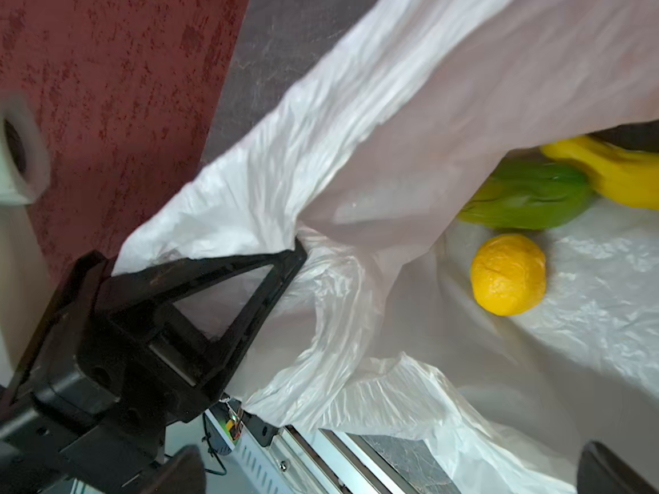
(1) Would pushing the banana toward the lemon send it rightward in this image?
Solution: no
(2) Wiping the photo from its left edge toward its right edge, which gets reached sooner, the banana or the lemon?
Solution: the lemon
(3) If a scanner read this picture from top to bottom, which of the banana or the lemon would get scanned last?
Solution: the lemon
